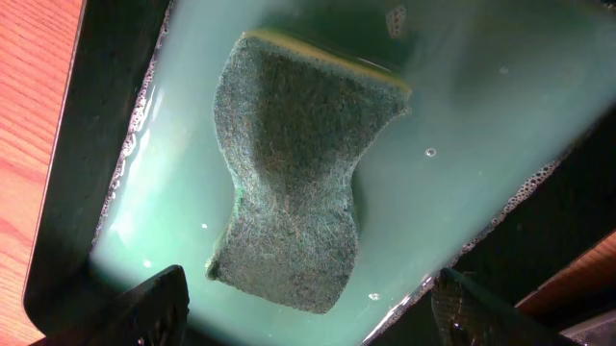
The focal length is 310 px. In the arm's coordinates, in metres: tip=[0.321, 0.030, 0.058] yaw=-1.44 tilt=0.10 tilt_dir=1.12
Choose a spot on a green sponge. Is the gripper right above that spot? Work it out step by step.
Green sponge: pixel (293, 173)
Where the gripper would land: (317, 201)
Gap right in the picture ~ -0.011 m
Gap up in the picture ~ 0.014 m
Picture right, in the arm's axes = (cos(yaw), sin(yaw)) = (cos(-1.44), sin(-1.44)) = (0.130, -0.991)
Picture up, in the arm's axes = (-sin(yaw), cos(yaw)) = (0.991, 0.130)
Move = gap right * picture right + gap up * picture up = -0.011 * (0.130, -0.991) + 0.014 * (0.991, 0.130) = (0.012, 0.013) m
New position = tip + move = (0.321, 0.030) + (0.012, 0.013) = (0.333, 0.043) m
Length of the move = sqrt(0.012**2 + 0.013**2) = 0.018 m
Lined up (within 0.02 m)? 0.018 < 0.02, so yes
